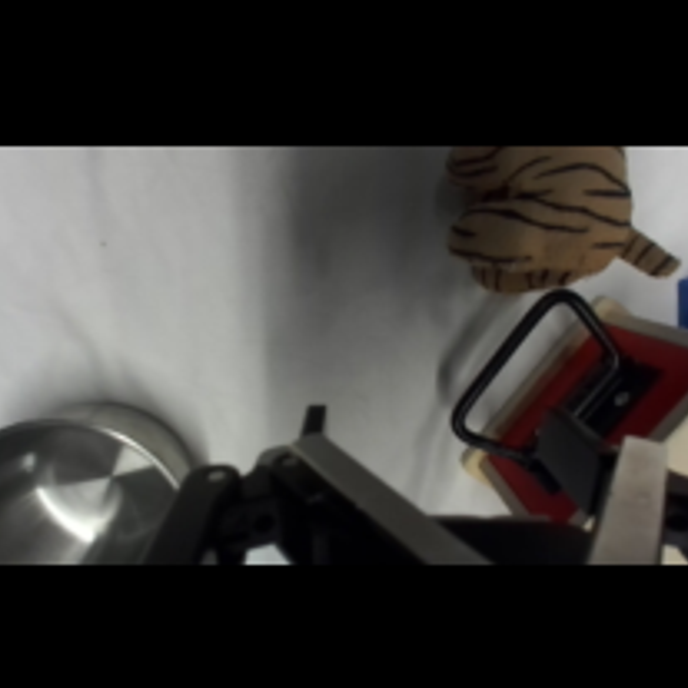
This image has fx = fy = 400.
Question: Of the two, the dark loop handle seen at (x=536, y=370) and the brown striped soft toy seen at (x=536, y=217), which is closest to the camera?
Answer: the brown striped soft toy

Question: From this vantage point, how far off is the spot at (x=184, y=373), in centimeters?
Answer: 26.2 cm

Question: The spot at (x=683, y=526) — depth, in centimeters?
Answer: 9.8 cm

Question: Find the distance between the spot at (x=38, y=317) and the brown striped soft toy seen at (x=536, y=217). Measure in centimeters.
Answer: 28.4 cm

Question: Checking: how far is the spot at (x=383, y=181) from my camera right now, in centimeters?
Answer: 24.4 cm

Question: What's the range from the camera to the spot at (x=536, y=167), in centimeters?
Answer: 19.0 cm

